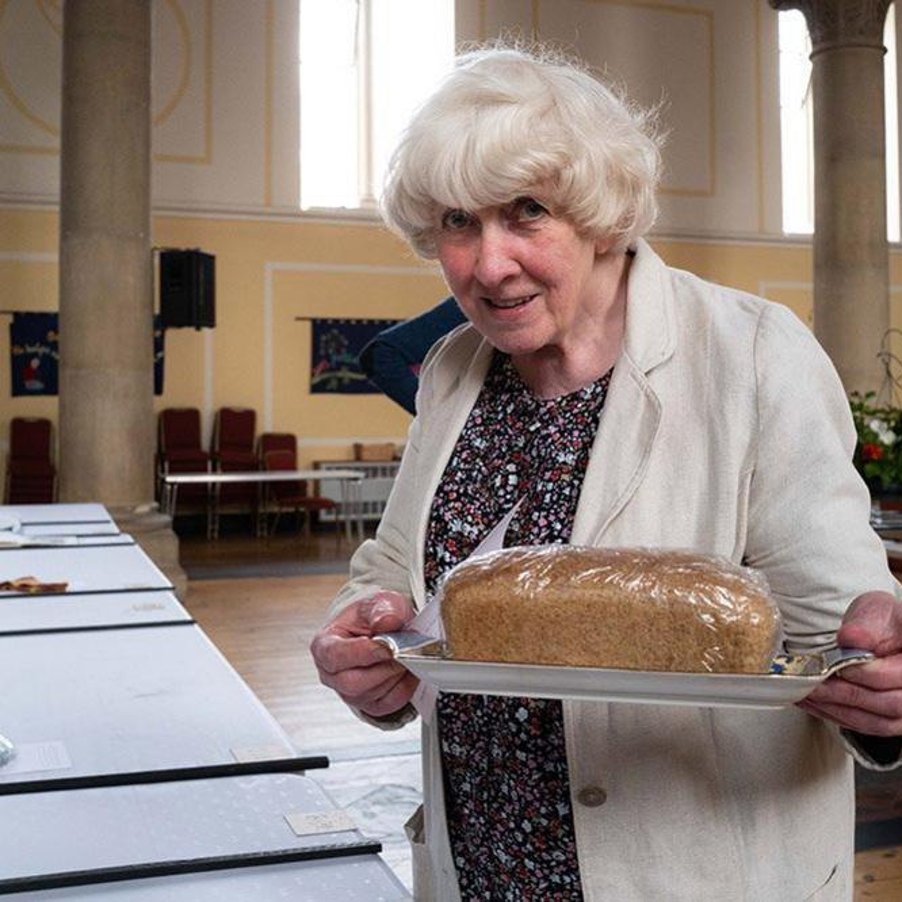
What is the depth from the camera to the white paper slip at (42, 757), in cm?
148.3
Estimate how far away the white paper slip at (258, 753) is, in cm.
148.9
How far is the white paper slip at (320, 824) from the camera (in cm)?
126.4
